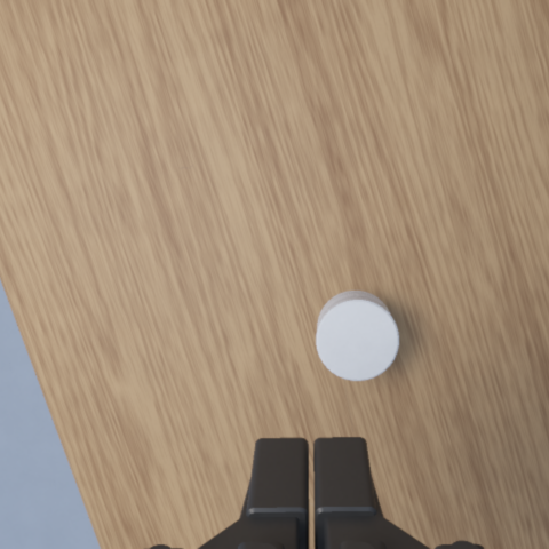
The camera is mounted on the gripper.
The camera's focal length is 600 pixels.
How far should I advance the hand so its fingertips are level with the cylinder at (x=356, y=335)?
0.087 meters
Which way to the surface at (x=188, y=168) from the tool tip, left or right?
Left
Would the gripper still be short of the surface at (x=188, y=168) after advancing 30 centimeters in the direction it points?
No
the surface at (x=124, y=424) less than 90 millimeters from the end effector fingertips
No
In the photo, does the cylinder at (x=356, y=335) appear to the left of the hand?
No
